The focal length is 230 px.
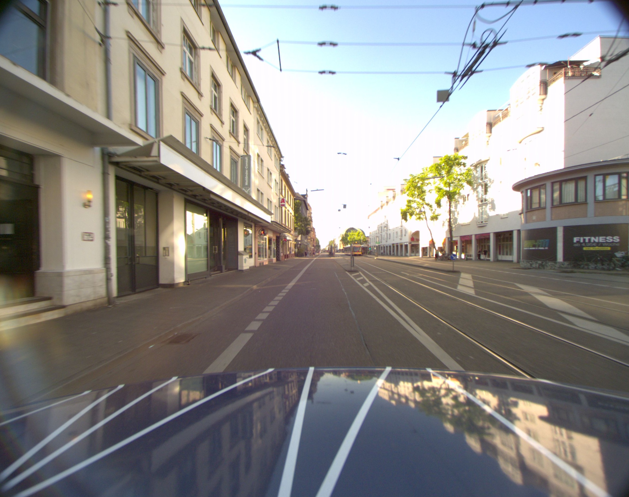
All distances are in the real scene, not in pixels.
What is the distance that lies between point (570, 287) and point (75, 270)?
77.2ft

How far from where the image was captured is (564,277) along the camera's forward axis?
15143 mm

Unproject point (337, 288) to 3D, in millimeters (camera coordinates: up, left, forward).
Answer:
(-2411, -1358, 13771)

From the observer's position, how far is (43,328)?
4.32m

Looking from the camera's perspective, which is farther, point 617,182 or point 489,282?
point 489,282

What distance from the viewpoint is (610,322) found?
7450 mm

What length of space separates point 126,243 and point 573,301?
61.6ft

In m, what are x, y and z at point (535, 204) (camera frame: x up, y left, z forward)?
(3.21, -16.18, 16.97)

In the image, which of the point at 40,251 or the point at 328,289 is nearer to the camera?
the point at 40,251

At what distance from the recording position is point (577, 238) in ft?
48.4

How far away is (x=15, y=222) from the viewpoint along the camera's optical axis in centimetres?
458

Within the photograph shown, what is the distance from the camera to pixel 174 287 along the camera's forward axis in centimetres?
838

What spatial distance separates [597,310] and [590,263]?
319 inches

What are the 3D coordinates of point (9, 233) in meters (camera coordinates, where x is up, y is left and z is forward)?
(0.31, 6.24, 4.59)

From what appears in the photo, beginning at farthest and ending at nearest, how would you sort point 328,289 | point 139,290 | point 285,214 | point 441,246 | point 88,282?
point 441,246, point 285,214, point 328,289, point 139,290, point 88,282

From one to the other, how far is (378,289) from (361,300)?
3499mm

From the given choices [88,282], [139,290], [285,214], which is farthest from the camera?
[285,214]

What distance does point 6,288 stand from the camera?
178 inches

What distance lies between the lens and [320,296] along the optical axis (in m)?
11.0

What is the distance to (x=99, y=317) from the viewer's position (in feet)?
17.3

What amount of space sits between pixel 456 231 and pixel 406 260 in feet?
98.0

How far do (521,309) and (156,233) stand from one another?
14.1 metres
